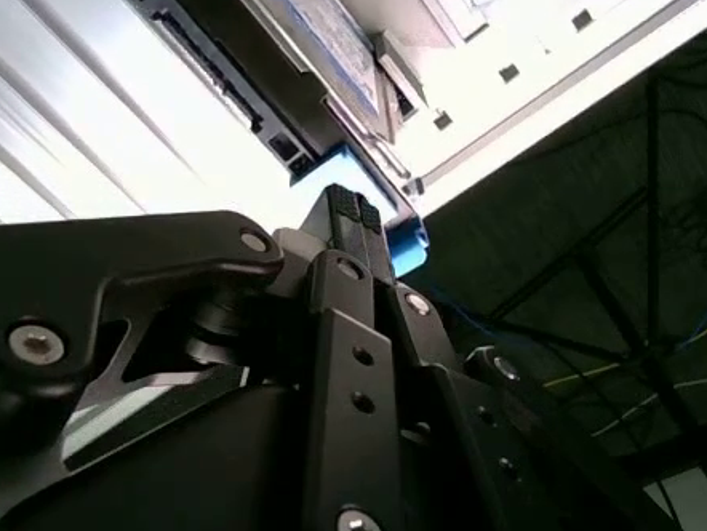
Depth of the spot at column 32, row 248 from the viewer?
It's roughly 8.1cm from the lens.
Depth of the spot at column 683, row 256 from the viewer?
It's roughly 134.7cm from the lens.
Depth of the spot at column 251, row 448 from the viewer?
It's roughly 7.8cm from the lens.
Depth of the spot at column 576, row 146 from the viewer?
It's roughly 121.1cm from the lens.
